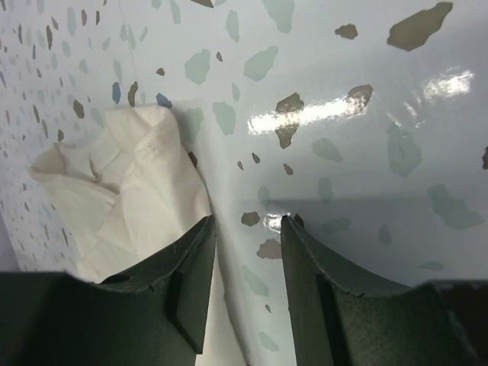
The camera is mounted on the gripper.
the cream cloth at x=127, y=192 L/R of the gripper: left
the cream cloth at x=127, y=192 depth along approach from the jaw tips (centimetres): 4.7
